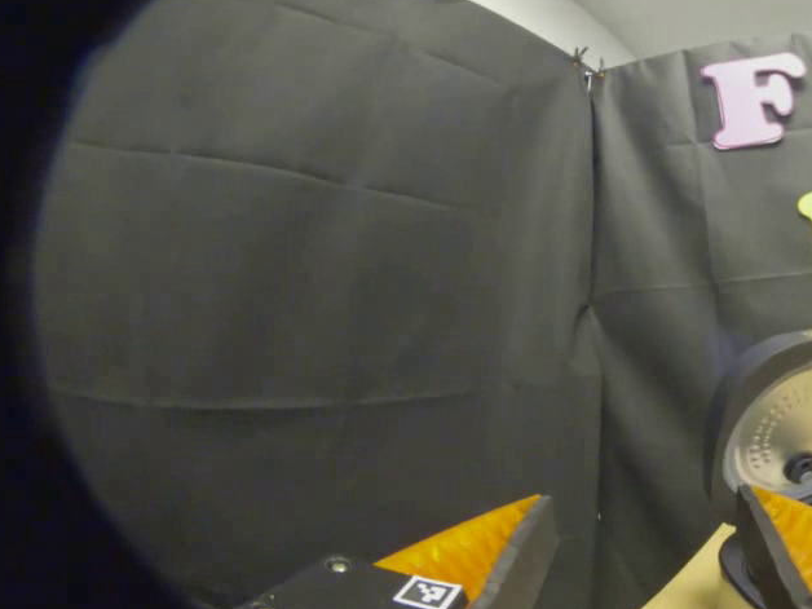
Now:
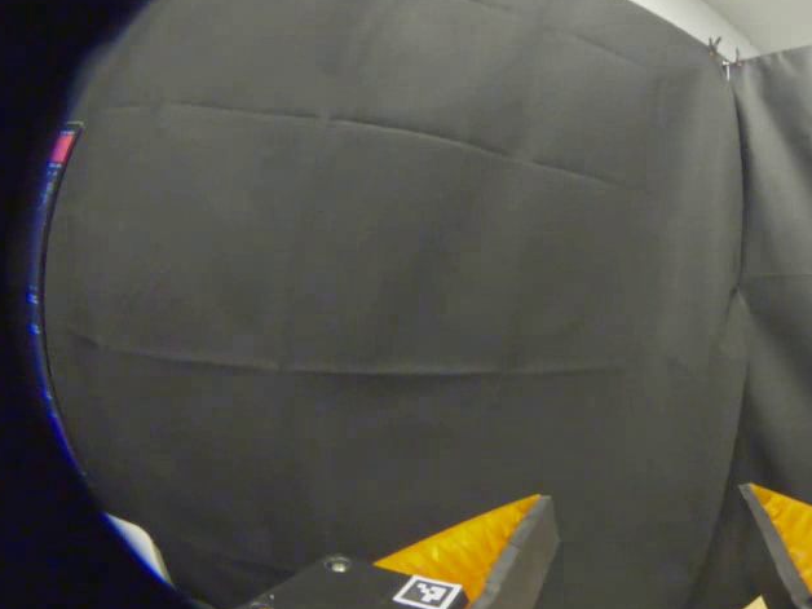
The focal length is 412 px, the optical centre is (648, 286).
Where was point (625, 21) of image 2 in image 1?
[482, 34]
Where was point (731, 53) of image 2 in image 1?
[595, 63]
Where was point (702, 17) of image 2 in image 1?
[577, 25]
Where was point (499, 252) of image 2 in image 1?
[332, 282]
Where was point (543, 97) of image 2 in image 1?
[382, 119]
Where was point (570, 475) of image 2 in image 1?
[430, 501]
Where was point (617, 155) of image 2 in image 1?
[455, 175]
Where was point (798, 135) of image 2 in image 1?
[651, 145]
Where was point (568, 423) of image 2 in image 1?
[417, 452]
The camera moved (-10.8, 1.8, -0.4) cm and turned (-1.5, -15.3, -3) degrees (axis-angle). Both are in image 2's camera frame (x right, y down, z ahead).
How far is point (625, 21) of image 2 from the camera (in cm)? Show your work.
Match in image 1: (482, 34)
Lens distortion: too large to triangulate
Depth ≈ 95.5 cm
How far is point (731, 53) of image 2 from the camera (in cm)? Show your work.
Match in image 1: (595, 63)
Lens distortion: too large to triangulate
Depth ≈ 132.6 cm
